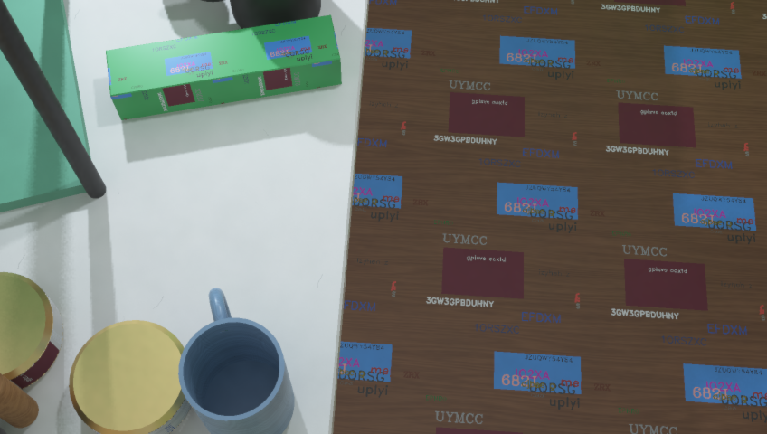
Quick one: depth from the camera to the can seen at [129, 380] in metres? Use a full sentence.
The can seen at [129, 380] has a depth from the camera of 0.697 m.

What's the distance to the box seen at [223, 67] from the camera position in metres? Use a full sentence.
The range from the camera to the box seen at [223, 67] is 0.797 m.

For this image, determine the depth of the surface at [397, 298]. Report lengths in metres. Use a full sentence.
Seen from the camera, the surface at [397, 298] lies at a depth of 1.566 m.

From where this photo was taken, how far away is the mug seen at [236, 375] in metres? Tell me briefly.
The depth at the mug seen at [236, 375] is 0.731 m.

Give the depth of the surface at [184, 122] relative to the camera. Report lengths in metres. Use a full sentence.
Looking through the camera, the surface at [184, 122] is about 0.821 m away.

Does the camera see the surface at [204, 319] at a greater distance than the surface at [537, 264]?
nope

